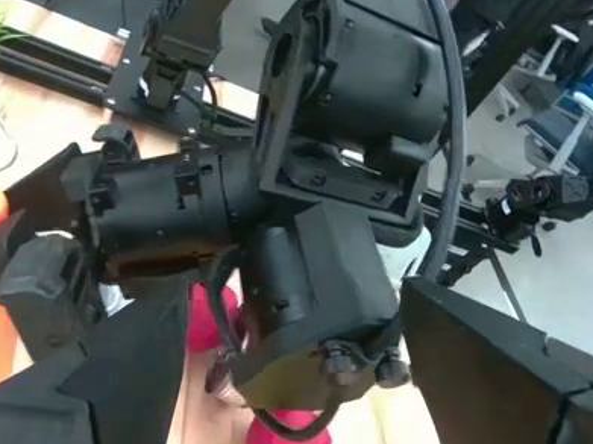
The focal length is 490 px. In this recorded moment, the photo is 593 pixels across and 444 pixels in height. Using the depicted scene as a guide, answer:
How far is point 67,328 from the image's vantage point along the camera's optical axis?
175mm

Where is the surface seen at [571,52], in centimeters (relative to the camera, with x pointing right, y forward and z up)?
(191.2, 356.3, 119.1)

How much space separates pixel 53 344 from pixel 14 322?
1.6 centimetres

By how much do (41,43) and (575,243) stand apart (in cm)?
323.5

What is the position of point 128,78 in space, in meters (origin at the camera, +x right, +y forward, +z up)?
(-0.226, 0.637, 0.193)

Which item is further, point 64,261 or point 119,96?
point 119,96

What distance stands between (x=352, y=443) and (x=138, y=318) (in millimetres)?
438

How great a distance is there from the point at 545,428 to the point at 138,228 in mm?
195

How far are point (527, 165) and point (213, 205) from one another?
11.550 ft

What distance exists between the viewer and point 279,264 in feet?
0.658

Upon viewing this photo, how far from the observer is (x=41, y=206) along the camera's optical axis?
0.879 ft

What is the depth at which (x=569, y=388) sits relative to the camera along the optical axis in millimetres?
63

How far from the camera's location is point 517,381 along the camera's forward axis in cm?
7.0

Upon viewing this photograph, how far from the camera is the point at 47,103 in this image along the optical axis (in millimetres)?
567

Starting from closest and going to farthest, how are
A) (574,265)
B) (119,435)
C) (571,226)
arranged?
(119,435), (574,265), (571,226)

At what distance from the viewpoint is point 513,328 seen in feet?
0.269

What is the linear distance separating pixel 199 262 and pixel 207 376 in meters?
0.222

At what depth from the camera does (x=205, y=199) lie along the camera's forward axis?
0.746 ft

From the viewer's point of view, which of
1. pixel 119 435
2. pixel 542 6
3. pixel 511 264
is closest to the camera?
pixel 119 435

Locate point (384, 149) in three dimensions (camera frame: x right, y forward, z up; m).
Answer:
(0.036, 0.210, 0.031)

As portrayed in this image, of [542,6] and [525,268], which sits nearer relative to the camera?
[542,6]

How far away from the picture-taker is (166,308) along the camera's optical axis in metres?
0.086

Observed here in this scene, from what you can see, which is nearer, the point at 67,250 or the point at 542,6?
the point at 67,250
